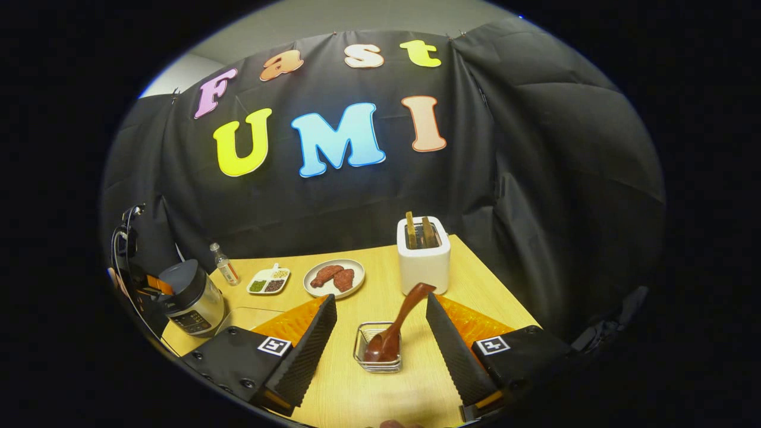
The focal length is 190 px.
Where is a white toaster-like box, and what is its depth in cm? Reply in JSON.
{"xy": [424, 263], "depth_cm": 41.4}
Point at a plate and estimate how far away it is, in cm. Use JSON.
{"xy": [349, 263], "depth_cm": 64.4}
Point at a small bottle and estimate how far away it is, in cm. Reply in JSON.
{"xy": [223, 263], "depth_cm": 53.5}
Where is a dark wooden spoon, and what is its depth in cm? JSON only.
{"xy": [381, 351], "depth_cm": 23.8}
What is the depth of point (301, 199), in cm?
79.4
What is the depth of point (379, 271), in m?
0.61
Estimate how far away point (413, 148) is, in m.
0.81
